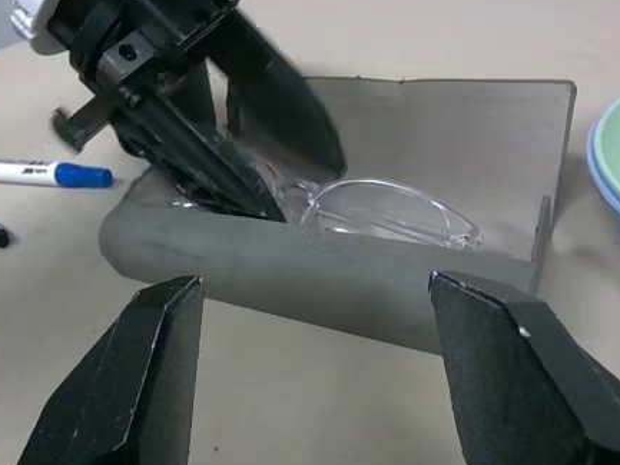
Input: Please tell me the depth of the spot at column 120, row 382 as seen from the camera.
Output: 67 mm.
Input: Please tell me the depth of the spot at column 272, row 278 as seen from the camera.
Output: 180 mm.
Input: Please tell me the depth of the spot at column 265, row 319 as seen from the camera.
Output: 193 mm.
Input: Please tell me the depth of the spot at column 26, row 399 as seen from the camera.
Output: 174 mm.
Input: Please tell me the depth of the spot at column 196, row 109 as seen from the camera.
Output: 218 mm.
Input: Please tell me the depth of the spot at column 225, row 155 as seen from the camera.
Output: 196 mm.
